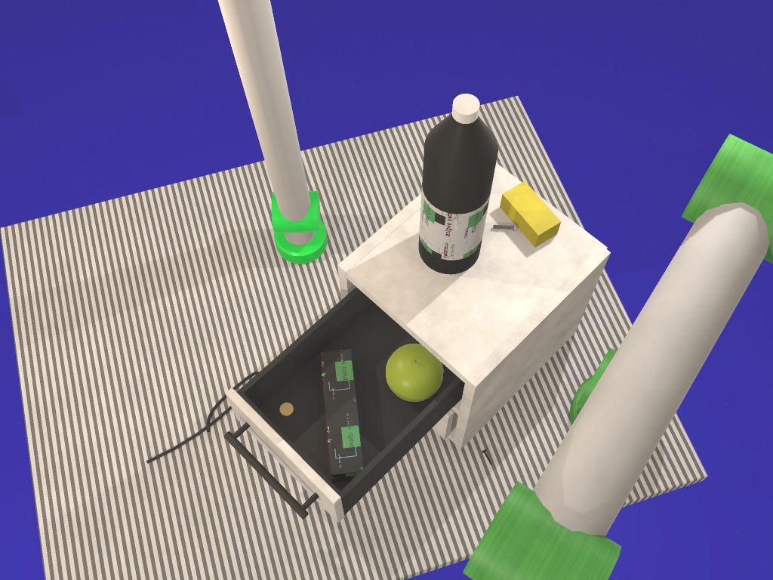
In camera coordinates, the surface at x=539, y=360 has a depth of 1.4 meters.
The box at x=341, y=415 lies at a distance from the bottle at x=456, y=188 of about 0.4 meters.
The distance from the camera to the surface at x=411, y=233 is 1.3 meters.
